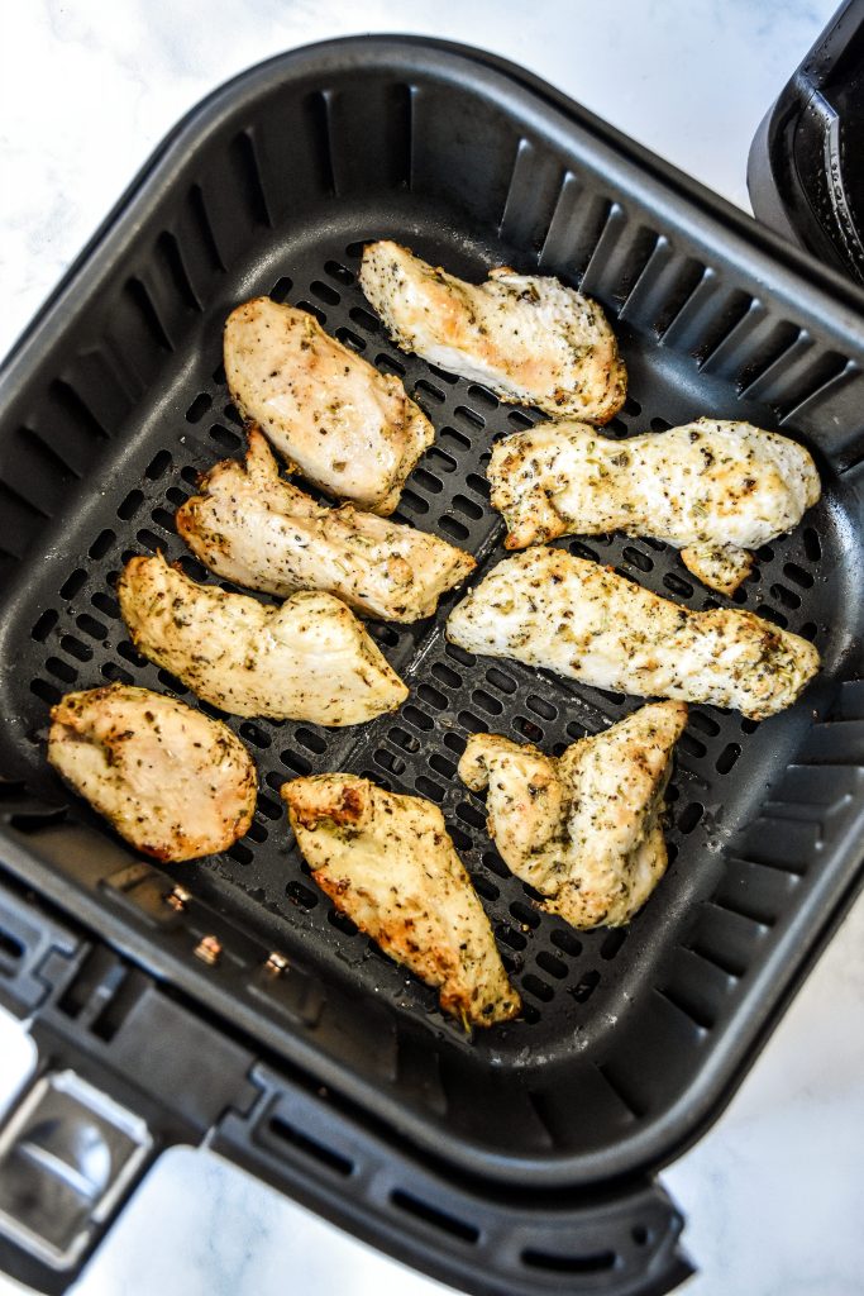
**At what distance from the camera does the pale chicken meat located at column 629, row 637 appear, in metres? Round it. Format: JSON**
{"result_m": 0.42}

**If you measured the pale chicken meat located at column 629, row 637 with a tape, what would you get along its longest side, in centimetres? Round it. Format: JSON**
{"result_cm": 11}

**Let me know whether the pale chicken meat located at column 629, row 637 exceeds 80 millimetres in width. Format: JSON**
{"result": false}

